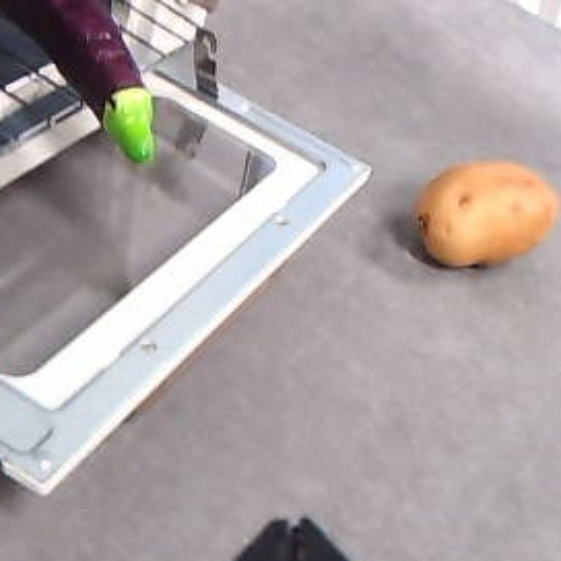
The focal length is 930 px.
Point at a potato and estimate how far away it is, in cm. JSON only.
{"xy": [483, 211], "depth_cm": 54.9}
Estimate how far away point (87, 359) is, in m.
0.40
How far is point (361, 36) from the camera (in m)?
0.74
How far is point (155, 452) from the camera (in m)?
0.43
